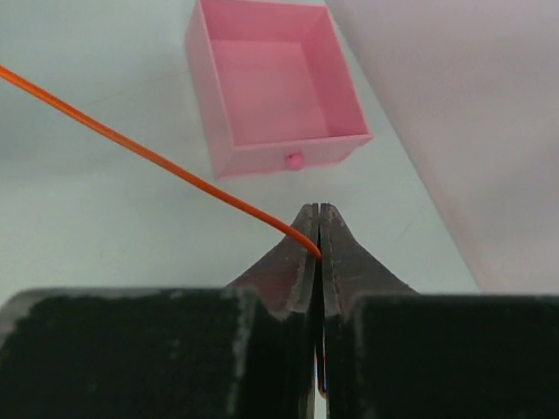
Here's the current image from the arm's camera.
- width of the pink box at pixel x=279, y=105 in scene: 161 millimetres
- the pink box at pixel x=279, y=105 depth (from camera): 501 millimetres
